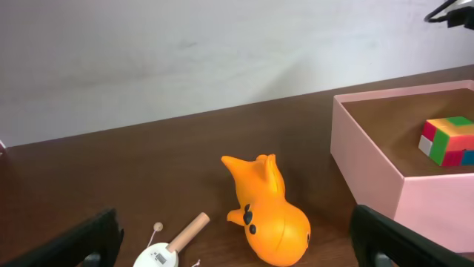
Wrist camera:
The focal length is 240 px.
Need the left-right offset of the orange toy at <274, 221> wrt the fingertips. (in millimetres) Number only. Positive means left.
-34

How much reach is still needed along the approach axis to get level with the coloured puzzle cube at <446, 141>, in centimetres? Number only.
20.4

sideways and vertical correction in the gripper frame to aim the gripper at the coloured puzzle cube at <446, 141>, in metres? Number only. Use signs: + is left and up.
[-0.271, -0.072]

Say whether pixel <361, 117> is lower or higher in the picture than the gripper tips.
higher

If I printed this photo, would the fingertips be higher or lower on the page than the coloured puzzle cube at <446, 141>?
lower

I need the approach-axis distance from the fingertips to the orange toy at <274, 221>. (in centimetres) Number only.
9.4

